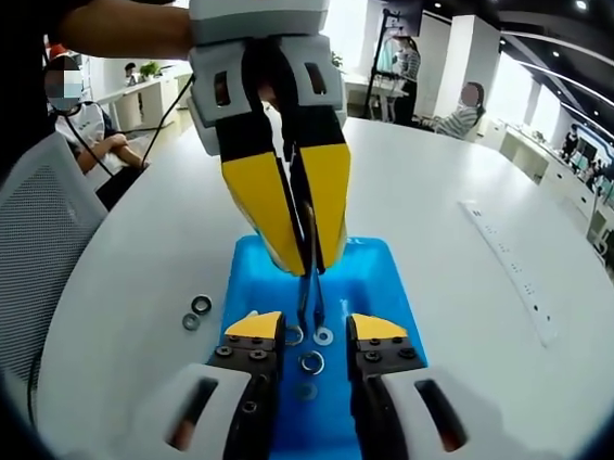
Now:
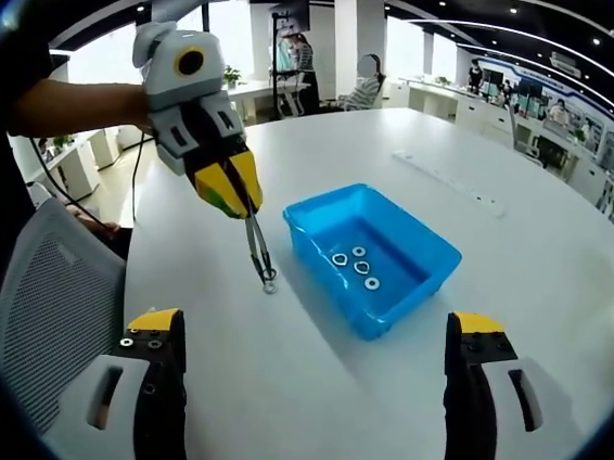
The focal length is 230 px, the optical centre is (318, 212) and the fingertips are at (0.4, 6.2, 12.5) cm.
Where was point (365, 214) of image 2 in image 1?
[368, 280]
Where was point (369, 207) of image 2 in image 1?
[375, 274]
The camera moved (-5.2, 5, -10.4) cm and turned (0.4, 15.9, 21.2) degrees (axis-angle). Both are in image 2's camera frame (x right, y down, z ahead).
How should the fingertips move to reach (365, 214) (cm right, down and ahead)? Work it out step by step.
Same point in image 1: (368, 280)
Lens distortion: small
Without the rotation = (368, 280) rotated by (-0.4, -15.9, -21.2) degrees = (326, 269)
Disparity in y = 269 - 214 = 55 px
Pixels from centre = 269 - 212 = 57 px
Depth = (focal length * move down - pixels from centre * move ahead) / disparity = (230 * 5 - 57 * (-10.4)) / 55 = (1150 - (-592.8)) / 55 = 1742.8 / 55 = 31.7 cm
Right of the camera = (x - centre x) * depth / focal length = (365 - 318) * 31.7 / 230 = 6.5 cm
Down from the camera = (y - centre y) * depth / focal length = (214 - 212) * 31.7 / 230 = 0.3 cm
Offset = (right, down, depth) - fingertips = (6.5, 0.3, 31.7) - (0.4, 6.2, 12.5) = (6.1, -5.9, 19.2) cm
If I closed now, would that point be between the fingertips? no
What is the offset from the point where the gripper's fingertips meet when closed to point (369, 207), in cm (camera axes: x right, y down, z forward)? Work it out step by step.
Same point in image 1: (375, 274)
Lens distortion: small
Without the rotation = (375, 274) rotated by (-0.4, -15.9, -21.2) degrees = (329, 261)
Disparity in y = 261 - 207 = 54 px
Pixels from centre = 261 - 212 = 49 px
Depth = (focal length * move down - pixels from centre * move ahead) / disparity = (230 * 5 - 49 * (-10.4)) / 54 = (1150 - (-509.6)) / 54 = 1659.6 / 54 = 30.7 cm
Right of the camera ≈ 7.0 cm
Down from the camera ≈ -0.6 cm
Offset = (right, down, depth) - fingertips = (7.0, -0.6, 30.7) - (0.4, 6.2, 12.5) = (6.6, -6.8, 18.2) cm
If I closed now, would that point be between the fingertips? no
